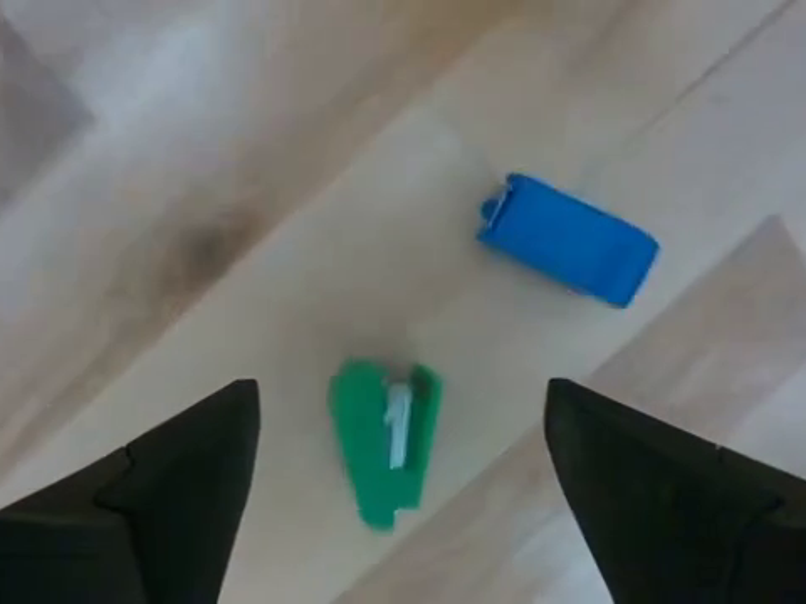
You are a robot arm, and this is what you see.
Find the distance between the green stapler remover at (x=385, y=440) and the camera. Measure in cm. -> The camera sees the green stapler remover at (x=385, y=440) at a depth of 12.8 centimetres.
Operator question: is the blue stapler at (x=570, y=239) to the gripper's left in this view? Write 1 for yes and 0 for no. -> 0
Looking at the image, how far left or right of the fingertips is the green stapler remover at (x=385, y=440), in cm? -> The left/right displacement of the green stapler remover at (x=385, y=440) relative to the tool tip is 0.3 centimetres to the left.
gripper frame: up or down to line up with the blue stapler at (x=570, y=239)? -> To aim directly at the blue stapler at (x=570, y=239), the end effector must shift, in its own frame, up.
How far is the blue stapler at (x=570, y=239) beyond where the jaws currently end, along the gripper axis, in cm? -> For the fingertips to be even with the blue stapler at (x=570, y=239), the arm must advance 2.2 centimetres.
